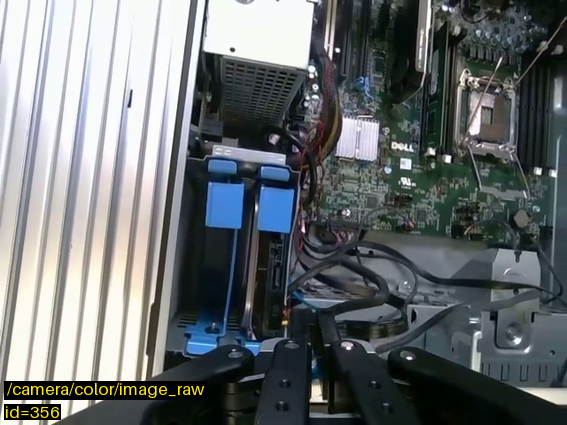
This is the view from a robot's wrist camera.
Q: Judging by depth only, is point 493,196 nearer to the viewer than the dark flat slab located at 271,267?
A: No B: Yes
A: A
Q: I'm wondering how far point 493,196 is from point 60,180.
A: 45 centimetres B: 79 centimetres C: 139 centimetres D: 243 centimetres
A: A
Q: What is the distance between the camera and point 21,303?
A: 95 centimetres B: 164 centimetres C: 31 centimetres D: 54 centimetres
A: C
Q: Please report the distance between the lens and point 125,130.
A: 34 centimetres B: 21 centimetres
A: A
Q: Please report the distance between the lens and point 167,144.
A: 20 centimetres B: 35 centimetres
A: B
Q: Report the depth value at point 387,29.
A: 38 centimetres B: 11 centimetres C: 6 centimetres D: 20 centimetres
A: A
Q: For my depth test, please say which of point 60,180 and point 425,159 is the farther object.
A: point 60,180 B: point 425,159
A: B
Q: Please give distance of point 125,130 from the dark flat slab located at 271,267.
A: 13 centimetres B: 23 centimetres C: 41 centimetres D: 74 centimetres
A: B
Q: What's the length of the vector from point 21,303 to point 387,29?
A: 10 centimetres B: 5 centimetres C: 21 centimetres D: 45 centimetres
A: D
